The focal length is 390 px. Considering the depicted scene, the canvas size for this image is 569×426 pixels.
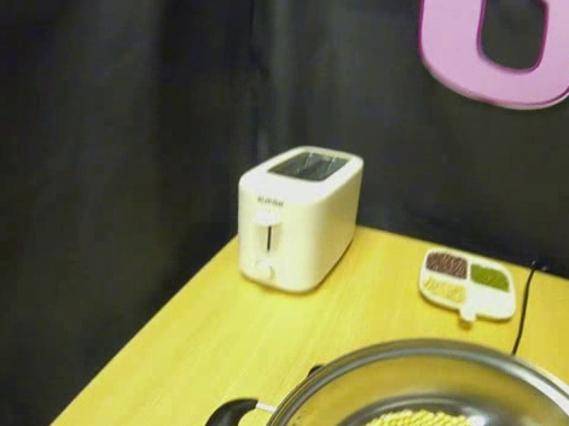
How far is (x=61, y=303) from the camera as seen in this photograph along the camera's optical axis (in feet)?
1.283

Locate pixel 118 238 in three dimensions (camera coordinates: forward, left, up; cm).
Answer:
(47.0, 21.5, -3.1)

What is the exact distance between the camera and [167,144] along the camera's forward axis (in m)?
0.549

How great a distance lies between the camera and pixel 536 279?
1.958ft

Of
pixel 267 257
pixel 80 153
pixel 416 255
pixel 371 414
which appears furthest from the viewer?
pixel 416 255

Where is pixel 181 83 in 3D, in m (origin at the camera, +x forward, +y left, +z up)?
(0.560, 0.159, 0.233)

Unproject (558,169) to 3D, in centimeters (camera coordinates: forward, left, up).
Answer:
(58.1, -49.7, 11.5)

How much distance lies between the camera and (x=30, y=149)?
0.356m

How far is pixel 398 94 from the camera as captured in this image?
689 millimetres

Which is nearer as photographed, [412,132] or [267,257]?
[267,257]

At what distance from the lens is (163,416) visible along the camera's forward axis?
12.74 inches

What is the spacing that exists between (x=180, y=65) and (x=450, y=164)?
0.514m

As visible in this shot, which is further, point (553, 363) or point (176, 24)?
point (176, 24)

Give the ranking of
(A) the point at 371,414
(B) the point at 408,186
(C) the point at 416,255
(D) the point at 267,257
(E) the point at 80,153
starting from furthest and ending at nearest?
(B) the point at 408,186, (C) the point at 416,255, (D) the point at 267,257, (E) the point at 80,153, (A) the point at 371,414

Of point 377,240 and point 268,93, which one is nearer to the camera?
point 377,240

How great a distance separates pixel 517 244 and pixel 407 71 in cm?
43.6

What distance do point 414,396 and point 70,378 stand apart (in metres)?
0.408

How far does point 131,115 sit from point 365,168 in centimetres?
47.3

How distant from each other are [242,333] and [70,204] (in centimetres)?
27.6

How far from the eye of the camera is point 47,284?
0.378 meters

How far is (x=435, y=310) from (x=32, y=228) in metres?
0.536

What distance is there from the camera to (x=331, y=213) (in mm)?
516

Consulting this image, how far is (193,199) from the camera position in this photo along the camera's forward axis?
0.623 m
